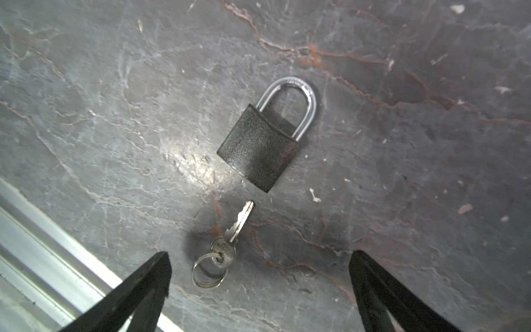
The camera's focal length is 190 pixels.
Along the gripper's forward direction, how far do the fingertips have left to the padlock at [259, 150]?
0.019 m
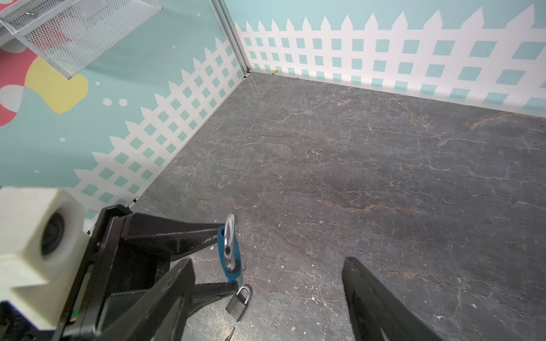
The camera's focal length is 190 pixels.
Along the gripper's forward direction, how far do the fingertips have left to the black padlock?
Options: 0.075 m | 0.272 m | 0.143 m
0.143 m
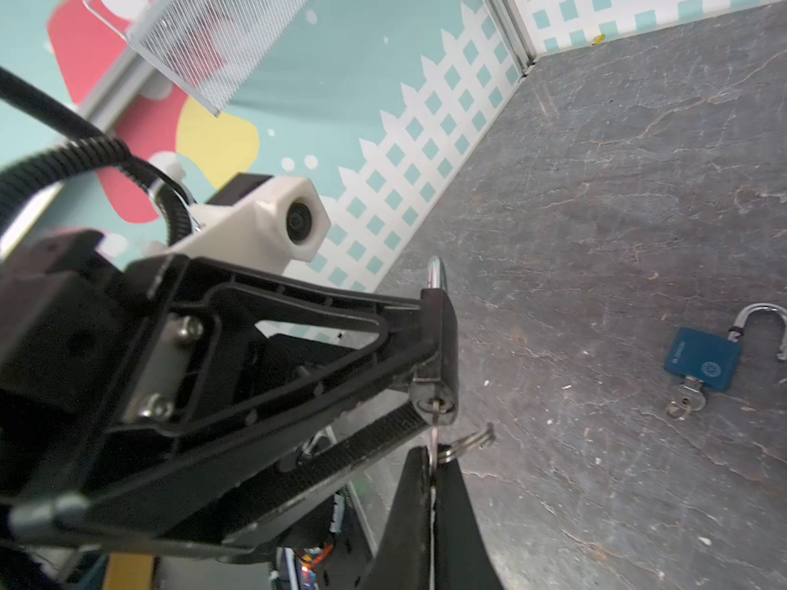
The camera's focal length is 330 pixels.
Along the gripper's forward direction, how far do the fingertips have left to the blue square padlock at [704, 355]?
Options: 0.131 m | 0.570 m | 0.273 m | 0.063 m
0.131 m
